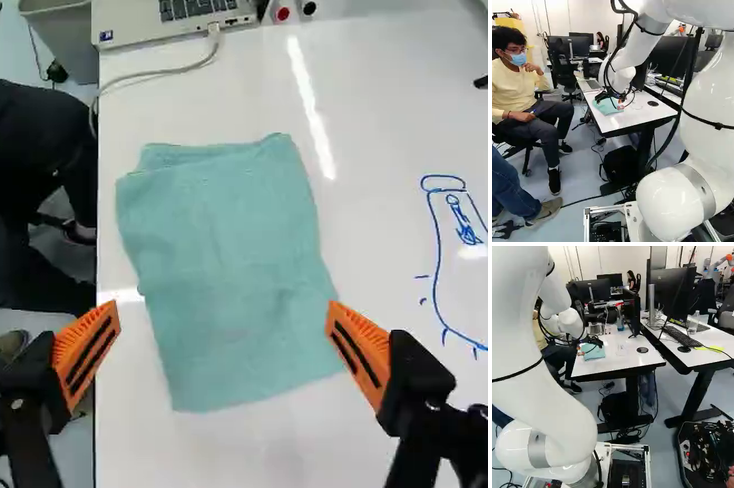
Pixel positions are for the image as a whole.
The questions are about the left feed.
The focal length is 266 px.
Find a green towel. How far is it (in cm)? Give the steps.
Pixel: (224, 251)
Endpoints: (201, 146), (259, 400)
Apparent size = sqrt((259 - 201)^2 + (400 - 146)^2) = 261 px
Real size ≈ 24.3 cm
Depth = focal length * real size / apparent size = 266 * 24.3 / 261 = 24.8 cm
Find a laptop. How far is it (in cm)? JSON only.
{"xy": [176, 1], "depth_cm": 36.1}
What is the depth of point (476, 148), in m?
0.275
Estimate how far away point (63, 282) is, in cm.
67.6
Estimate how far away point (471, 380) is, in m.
0.208
